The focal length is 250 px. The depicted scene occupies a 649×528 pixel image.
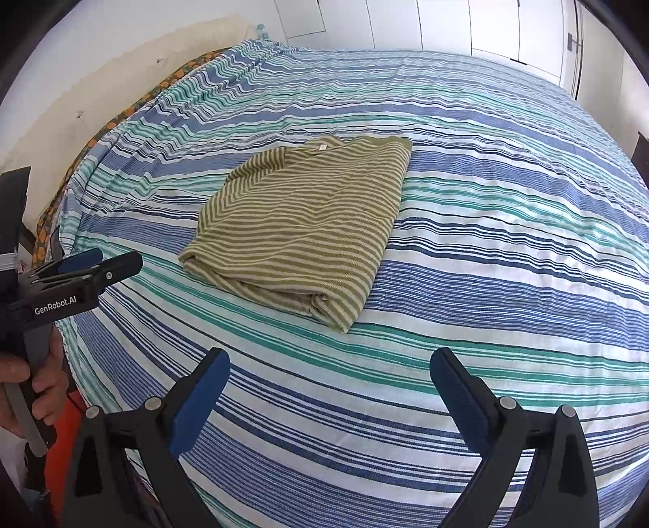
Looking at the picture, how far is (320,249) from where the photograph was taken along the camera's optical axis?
0.22 metres

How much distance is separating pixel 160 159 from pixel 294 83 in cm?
48.9

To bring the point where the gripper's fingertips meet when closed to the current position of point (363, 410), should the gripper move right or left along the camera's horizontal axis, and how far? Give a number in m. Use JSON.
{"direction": "right", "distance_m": 0.024}

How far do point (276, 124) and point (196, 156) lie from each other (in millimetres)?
194

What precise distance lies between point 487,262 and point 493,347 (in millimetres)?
80

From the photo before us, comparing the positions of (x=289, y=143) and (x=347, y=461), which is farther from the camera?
(x=289, y=143)

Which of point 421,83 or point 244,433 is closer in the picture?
point 244,433

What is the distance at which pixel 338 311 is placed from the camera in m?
0.20

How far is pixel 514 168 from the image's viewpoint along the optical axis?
25.5 centimetres

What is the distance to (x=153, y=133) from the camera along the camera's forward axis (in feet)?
1.67

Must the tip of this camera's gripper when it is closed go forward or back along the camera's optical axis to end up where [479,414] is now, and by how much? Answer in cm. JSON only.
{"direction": "back", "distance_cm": 6.8}

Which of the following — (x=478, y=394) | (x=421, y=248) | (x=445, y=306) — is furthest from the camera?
(x=421, y=248)

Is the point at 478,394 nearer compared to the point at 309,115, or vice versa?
the point at 478,394

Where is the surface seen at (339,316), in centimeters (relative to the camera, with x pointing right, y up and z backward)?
(0.8, -3.0, -19.6)

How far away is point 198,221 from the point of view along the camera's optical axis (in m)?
0.32

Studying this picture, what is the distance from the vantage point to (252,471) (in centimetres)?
14.0

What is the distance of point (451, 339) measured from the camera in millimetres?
172

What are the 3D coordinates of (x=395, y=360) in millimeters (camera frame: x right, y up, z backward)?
(50, -61, -174)

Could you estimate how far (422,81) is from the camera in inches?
19.42

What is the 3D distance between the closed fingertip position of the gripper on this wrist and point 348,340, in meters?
0.06

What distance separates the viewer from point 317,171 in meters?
0.29

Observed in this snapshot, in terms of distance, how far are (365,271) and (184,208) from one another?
0.33m

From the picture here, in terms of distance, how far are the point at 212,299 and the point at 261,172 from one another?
196mm

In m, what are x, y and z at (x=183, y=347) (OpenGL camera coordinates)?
(-0.146, -0.069, -0.215)

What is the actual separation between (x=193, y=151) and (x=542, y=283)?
683mm

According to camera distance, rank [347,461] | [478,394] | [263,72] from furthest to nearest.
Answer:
1. [263,72]
2. [347,461]
3. [478,394]

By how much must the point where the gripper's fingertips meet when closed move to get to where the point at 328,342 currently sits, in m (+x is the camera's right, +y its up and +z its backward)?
(-0.001, -0.014, -0.063)
